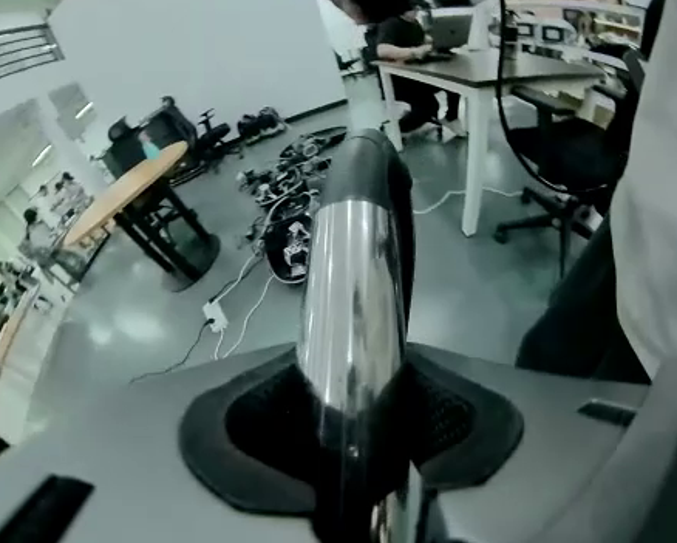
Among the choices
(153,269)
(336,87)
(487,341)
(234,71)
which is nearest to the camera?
(487,341)

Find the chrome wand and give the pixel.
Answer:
(354, 286)

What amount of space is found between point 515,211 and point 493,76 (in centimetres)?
81.3

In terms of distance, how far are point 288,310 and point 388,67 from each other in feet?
5.321

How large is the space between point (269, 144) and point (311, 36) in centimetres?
172.7

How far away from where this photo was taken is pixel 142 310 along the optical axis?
1514 millimetres

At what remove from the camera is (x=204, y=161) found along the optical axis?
2.843m

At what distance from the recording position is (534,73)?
0.507m

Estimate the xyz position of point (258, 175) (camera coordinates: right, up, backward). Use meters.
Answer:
(-0.806, 0.938, -2.135)

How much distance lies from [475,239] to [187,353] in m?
1.668

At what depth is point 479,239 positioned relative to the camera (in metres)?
1.088

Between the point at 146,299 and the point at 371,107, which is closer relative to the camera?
the point at 146,299

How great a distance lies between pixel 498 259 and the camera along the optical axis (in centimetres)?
99.4

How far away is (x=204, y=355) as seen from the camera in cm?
115.2

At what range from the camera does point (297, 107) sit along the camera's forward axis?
117.79 inches

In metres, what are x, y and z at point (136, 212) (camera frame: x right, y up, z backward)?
(-1.177, 0.293, -1.089)

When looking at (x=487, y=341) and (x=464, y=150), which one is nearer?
(x=487, y=341)

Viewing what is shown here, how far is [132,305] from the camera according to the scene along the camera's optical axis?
158.4cm
